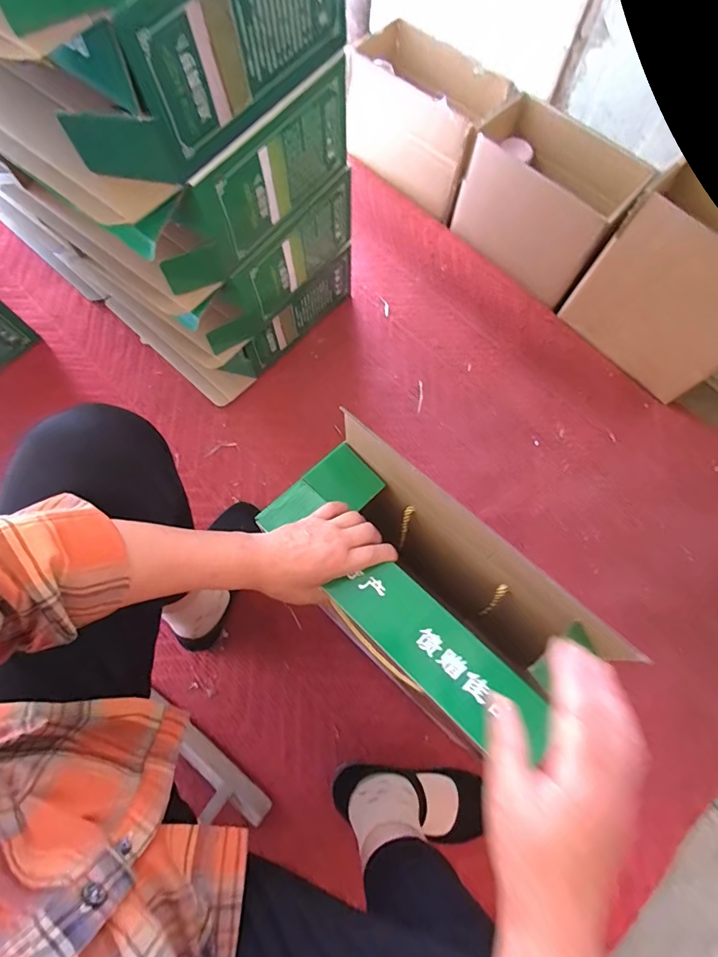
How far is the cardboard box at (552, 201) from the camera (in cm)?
79.3
